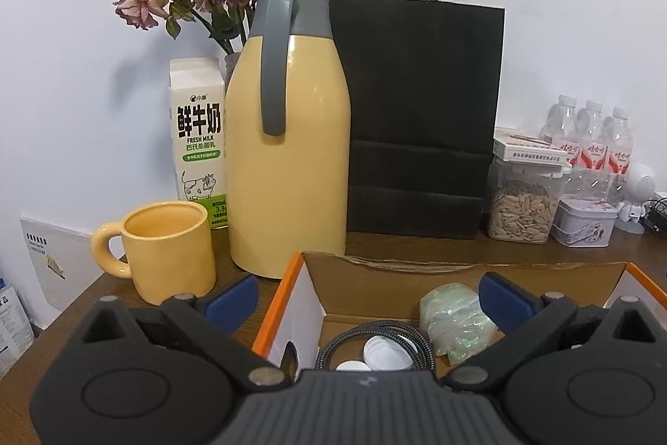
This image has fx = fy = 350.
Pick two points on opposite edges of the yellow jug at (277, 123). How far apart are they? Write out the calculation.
Actual size ≈ 12.9 cm
Edge pixels: (224, 122), (350, 125)
Size in the image = √((350 - 224)² + (125 - 122)²) = 126 px
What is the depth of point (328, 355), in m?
0.245
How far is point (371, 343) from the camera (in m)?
0.253
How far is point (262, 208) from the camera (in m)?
0.330
